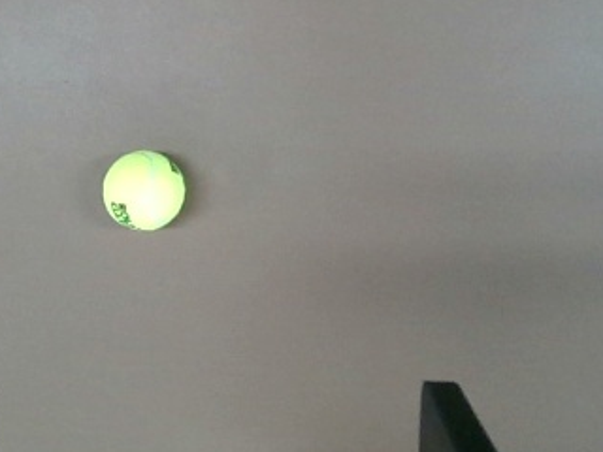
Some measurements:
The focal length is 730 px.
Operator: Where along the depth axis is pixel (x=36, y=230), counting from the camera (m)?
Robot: 0.646
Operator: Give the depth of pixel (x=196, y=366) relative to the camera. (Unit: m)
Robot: 0.675
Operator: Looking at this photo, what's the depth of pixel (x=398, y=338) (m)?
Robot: 0.679
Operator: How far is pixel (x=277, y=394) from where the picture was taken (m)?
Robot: 0.684
